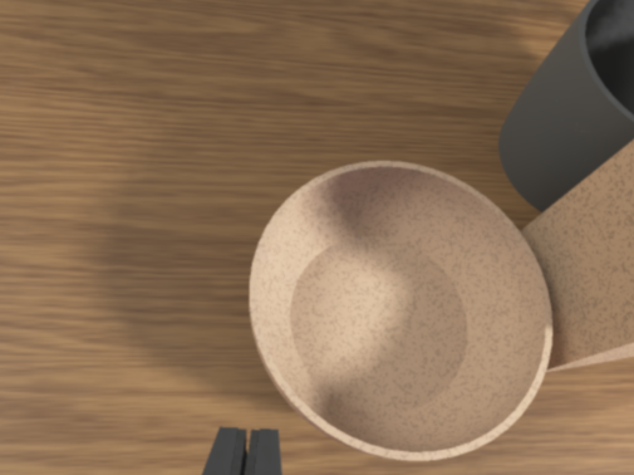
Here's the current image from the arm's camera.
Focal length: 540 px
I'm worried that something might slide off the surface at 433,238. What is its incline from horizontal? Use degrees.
44
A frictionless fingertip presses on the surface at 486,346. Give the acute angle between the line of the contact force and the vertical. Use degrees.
45
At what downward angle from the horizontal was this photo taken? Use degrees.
64
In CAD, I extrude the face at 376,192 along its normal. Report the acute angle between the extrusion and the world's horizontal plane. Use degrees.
22
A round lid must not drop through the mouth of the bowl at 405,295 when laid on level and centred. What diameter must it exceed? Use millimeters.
97
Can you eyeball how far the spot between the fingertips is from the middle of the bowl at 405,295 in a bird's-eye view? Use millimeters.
71
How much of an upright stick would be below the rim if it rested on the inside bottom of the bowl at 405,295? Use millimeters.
29
